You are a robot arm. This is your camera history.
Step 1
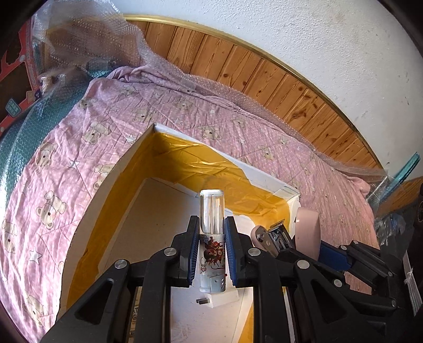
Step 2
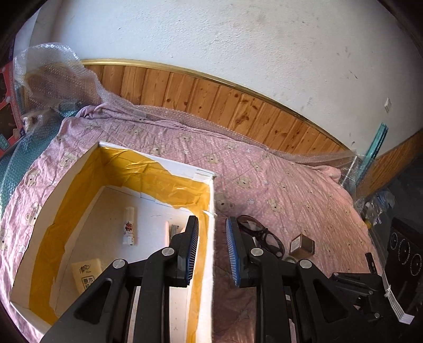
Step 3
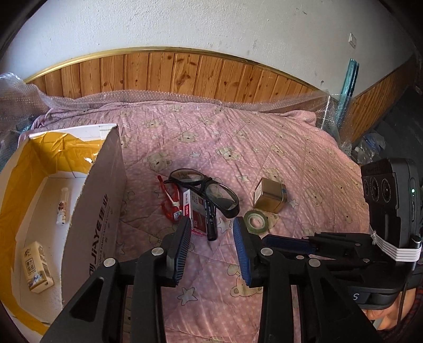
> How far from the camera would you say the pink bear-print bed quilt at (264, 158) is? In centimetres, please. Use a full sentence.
The pink bear-print bed quilt at (264, 158) is at a depth of 43.2 cm.
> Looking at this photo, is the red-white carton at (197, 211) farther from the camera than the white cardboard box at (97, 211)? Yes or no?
yes
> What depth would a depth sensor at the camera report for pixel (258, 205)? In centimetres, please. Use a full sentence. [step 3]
The range from the camera to pixel (258, 205) is 29.3 cm.
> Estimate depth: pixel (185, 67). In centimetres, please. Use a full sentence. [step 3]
Pixel (185, 67) lies at roughly 49.3 cm from the camera.
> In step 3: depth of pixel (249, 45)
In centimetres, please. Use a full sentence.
The camera is separated from pixel (249, 45) by 47.3 cm.
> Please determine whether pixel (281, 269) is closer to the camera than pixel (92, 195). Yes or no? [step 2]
yes
